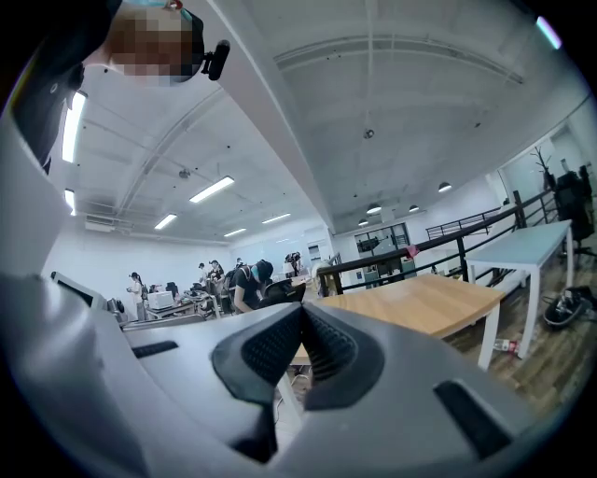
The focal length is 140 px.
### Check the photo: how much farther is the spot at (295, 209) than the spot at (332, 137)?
11.4 feet

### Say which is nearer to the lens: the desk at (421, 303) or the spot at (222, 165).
the desk at (421, 303)

